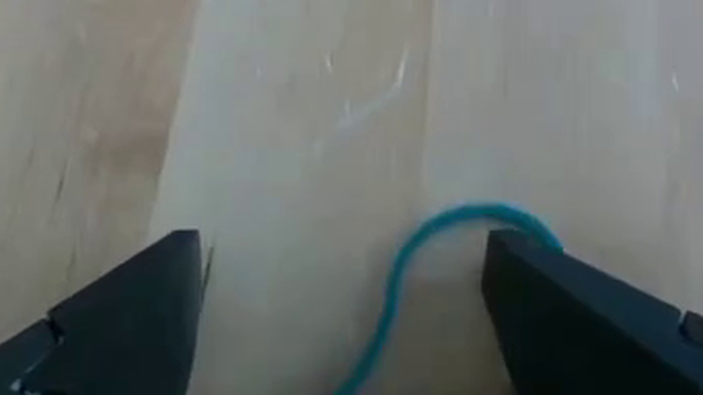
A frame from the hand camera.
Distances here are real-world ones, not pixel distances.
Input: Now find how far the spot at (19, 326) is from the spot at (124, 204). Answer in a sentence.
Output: A string stretched from the spot at (124, 204) to the spot at (19, 326) would measure 2.6 cm.
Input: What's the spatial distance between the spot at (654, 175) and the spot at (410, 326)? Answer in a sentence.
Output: The vector from the spot at (654, 175) to the spot at (410, 326) has a length of 5.0 cm.
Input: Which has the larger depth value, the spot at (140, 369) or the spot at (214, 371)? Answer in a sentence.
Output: For the spot at (140, 369) versus the spot at (214, 371), the deeper object is the spot at (214, 371).
